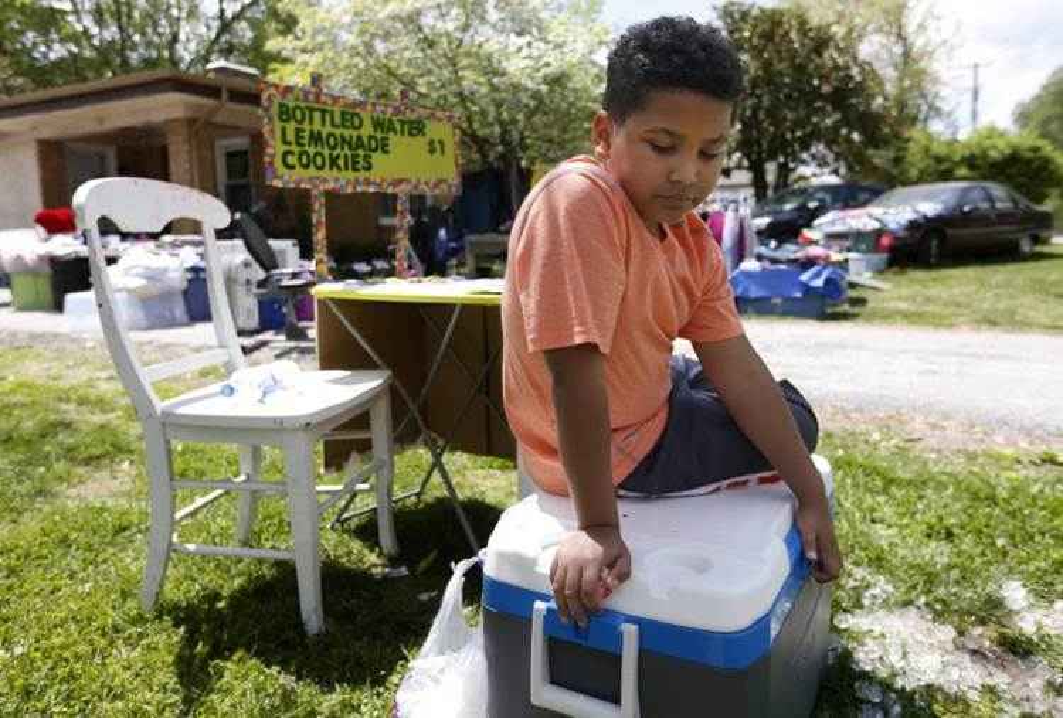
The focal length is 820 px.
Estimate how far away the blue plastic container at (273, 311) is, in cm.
825.8
